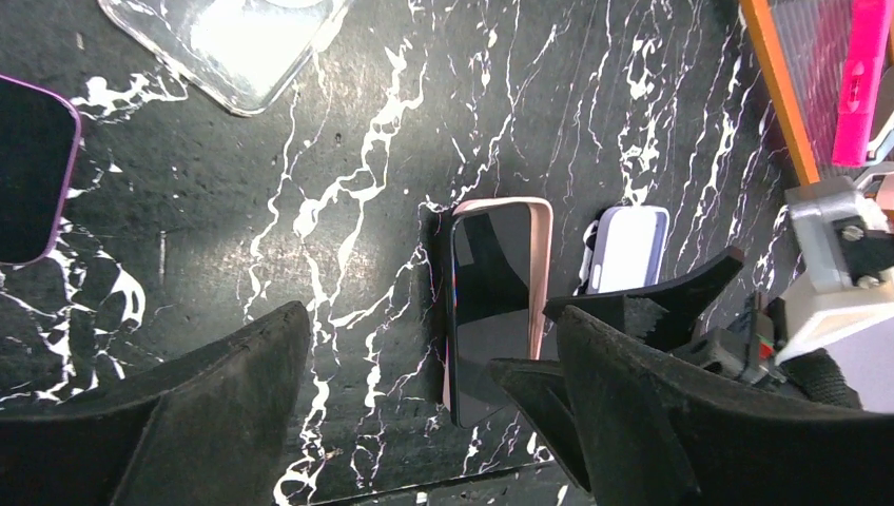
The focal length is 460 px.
Q1. Hey, can you tell whether the gripper is left or right of the lilac case seen at (60, 99) in this picture?
(A) right
(B) left
A1. A

Q2. Is the phone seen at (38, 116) farther than 6.8 centimetres from the gripper's fingertips by straight-line distance?
(A) No
(B) Yes
A2. B

